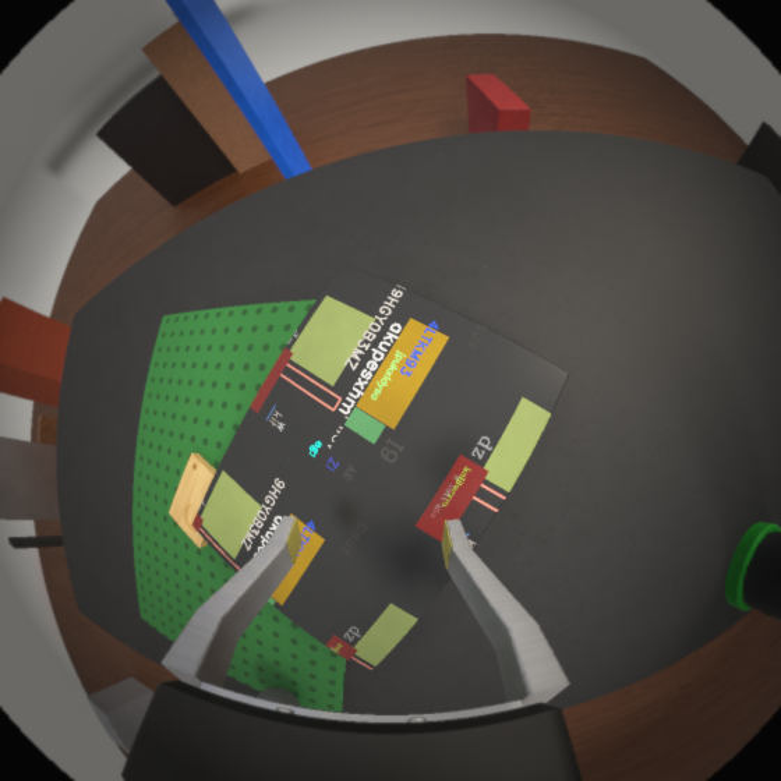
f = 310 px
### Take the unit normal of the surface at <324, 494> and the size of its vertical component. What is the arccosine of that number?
0°

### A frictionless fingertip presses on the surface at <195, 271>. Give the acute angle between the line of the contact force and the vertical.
0°

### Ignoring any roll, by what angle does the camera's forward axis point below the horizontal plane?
73°

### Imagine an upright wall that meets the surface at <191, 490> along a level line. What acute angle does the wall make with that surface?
90°

